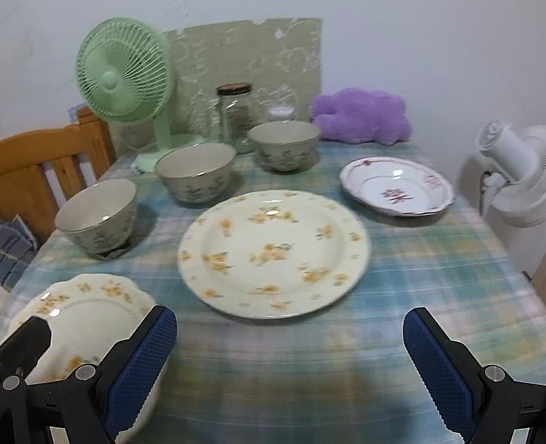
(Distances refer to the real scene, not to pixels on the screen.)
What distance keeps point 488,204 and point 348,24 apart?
21.93 inches

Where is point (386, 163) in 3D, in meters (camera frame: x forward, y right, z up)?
(0.471, 0.190, 0.100)

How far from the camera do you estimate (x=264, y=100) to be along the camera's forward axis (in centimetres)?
65.7

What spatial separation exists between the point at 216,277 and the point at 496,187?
2.266 ft

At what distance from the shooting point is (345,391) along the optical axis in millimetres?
206

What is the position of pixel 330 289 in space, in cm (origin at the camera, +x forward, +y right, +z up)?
(25.6, 5.0, -6.0)

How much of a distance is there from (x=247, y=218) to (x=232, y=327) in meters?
0.151

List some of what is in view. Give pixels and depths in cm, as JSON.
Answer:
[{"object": "purple plush toy", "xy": [362, 116], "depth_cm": 58.1}, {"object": "white fan", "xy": [526, 177], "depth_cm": 51.1}]

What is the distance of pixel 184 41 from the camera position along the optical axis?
569 millimetres

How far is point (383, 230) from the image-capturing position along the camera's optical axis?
0.369 metres

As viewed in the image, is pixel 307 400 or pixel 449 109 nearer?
pixel 307 400

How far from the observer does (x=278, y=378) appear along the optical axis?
0.221 meters

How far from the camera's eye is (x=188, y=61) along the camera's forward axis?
23.50 inches

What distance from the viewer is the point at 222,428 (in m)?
0.186

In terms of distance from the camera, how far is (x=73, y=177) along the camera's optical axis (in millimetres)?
729

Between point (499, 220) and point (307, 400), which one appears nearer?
point (307, 400)

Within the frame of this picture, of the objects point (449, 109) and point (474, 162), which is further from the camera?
point (474, 162)

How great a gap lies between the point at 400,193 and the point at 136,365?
0.435 metres
